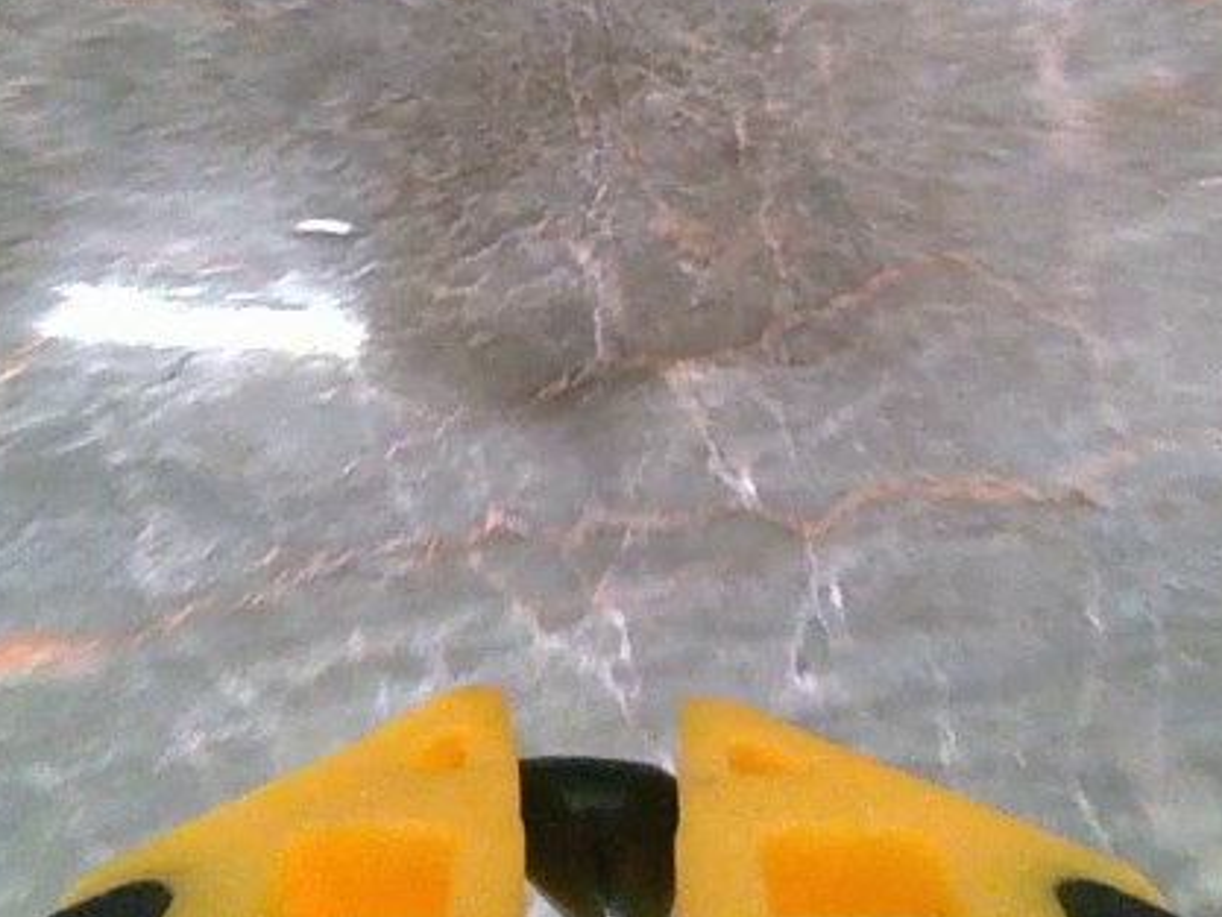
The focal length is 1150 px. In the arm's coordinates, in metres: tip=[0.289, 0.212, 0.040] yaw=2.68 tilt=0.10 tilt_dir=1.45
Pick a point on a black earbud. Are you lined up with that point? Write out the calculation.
Black earbud: at (599, 862)
Where the gripper would land: (611, 755)
Gap right in the image ≈ -0.001 m
Gap up in the image ≈ -0.003 m
Image right, in the arm's axes = (cos(yaw), sin(yaw)) = (cos(2.68), sin(2.68)) = (-0.895, 0.445)
Image up, in the arm's axes = (-sin(yaw), cos(yaw)) = (-0.445, -0.895)
Move = gap right × image right + gap up × image up = -0.001 × (-0.895, 0.445) + (-0.003) × (-0.445, -0.895) = (0.002, 0.002) m
Target = tip + move = (0.289, 0.212) + (0.002, 0.002) = (0.291, 0.214) m
Distance to move = √(0.002² + 0.002²) = 0.003 m
Lined up (within 0.02 m)? 0.003 < 0.02, so yes
